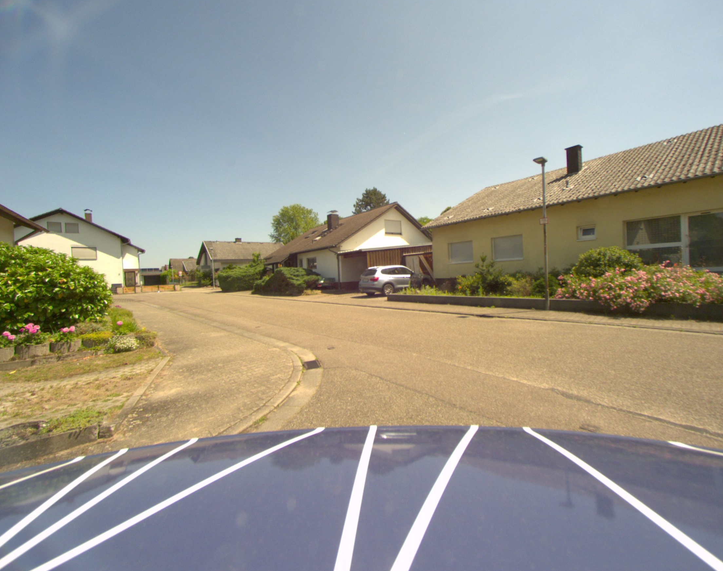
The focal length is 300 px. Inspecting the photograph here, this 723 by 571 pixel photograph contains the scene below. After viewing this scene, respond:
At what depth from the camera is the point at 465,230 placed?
16343 millimetres

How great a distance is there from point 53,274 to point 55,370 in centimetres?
181

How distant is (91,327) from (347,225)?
2163 cm

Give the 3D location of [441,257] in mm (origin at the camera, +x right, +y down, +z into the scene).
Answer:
(4918, -1684, 17899)

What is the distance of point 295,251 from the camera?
2767 centimetres

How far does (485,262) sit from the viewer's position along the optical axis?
609 inches

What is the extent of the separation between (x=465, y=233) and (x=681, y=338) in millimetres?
11243

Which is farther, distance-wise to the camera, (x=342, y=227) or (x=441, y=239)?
(x=342, y=227)

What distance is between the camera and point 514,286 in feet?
38.2

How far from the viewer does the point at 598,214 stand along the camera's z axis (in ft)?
37.1

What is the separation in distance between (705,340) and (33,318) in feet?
41.9

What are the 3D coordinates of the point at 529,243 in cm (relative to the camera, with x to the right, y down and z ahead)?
(790, -198, 1357)

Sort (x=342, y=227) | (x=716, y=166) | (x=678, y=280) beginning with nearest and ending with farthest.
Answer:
(x=678, y=280)
(x=716, y=166)
(x=342, y=227)

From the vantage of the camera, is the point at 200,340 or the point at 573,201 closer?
the point at 200,340

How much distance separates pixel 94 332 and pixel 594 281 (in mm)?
12782

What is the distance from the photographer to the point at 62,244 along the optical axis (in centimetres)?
3358

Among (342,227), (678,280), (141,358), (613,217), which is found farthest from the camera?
(342,227)

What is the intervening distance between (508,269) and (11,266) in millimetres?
16414

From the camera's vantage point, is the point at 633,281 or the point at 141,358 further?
the point at 633,281

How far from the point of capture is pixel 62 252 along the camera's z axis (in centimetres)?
3361

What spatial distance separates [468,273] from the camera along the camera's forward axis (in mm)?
16393

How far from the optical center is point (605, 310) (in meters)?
8.16

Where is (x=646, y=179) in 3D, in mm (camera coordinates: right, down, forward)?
(10433, -3869, 10328)
